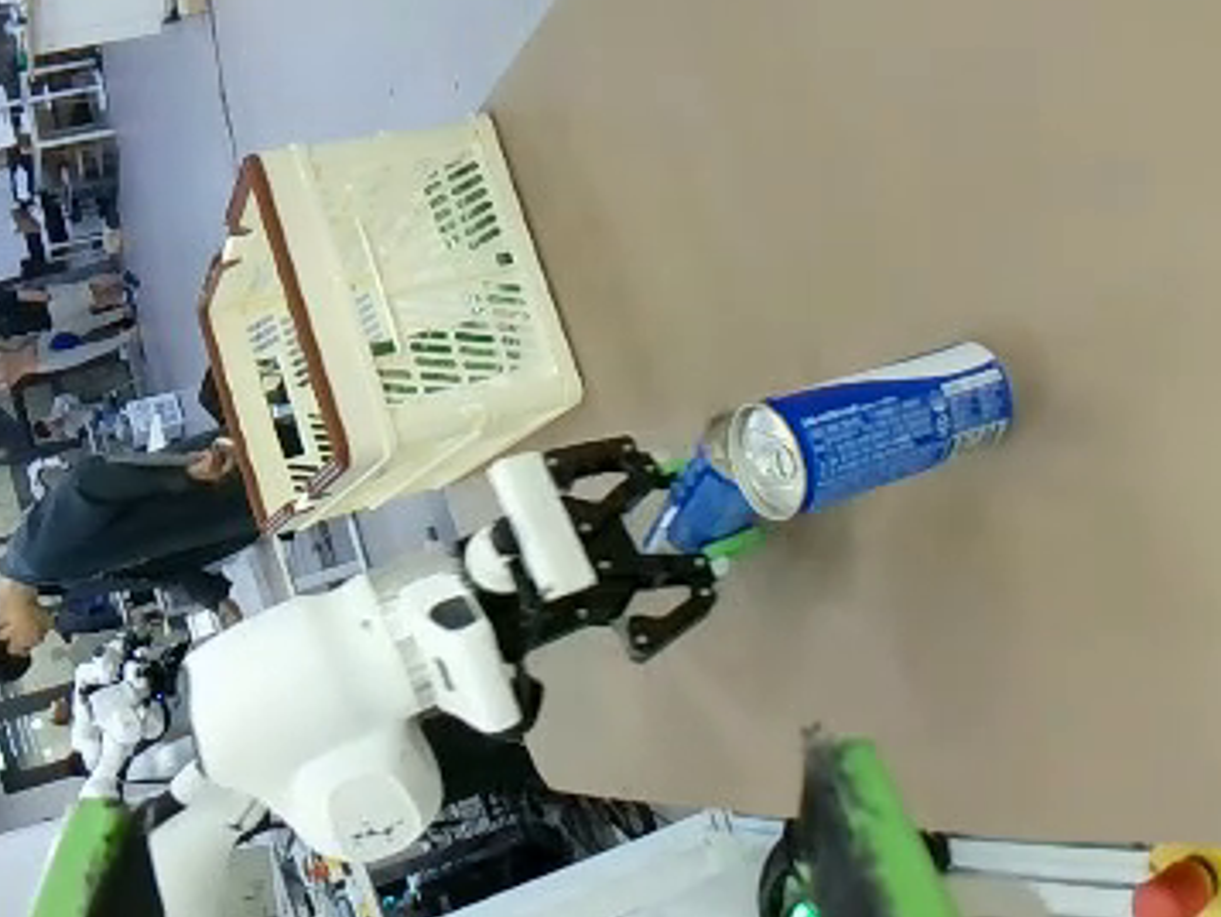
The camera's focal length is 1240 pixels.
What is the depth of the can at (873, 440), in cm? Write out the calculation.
True span ≈ 5.1 cm
Edges: (855, 376), (886, 485)
Span in pixels = sqrt((886 - 855)^2 + (485 - 376)^2) = 113 px
Distance = focal length * true span / span in pixels = 1240 * 5.1 / 113 = 56.0 cm
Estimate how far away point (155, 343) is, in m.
5.881
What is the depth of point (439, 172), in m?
0.957
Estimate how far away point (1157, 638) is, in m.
0.501
